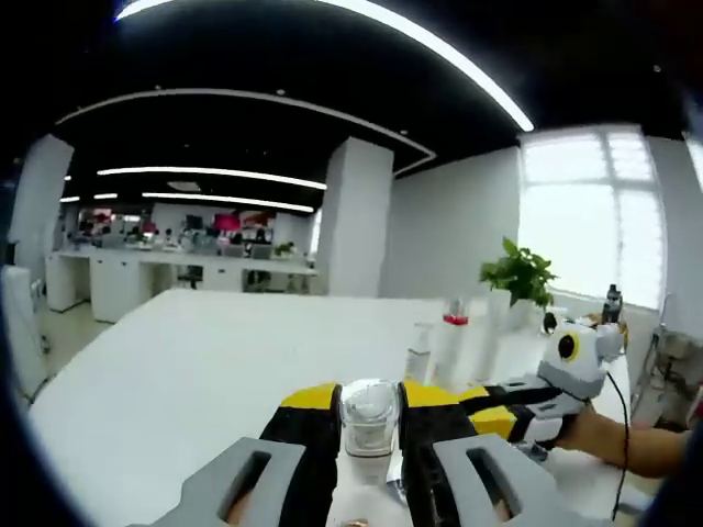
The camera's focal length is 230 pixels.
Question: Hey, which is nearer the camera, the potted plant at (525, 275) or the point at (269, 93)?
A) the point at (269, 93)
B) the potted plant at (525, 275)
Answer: B

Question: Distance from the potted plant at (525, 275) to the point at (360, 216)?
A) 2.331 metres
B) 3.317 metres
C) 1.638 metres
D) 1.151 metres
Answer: A

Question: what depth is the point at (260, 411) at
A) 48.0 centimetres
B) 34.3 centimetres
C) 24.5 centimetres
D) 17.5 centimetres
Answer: C

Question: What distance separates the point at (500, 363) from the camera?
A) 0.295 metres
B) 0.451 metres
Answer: B

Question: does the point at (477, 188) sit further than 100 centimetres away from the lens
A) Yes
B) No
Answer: A

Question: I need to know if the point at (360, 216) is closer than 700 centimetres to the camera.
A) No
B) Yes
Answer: B

